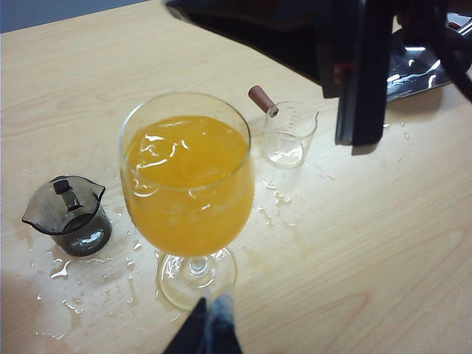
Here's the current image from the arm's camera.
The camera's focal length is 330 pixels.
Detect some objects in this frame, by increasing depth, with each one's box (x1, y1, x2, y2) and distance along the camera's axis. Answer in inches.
- wine glass: [119, 92, 254, 309]; 6.9 in
- clear glass measuring cup: [262, 101, 319, 169]; 17.6 in

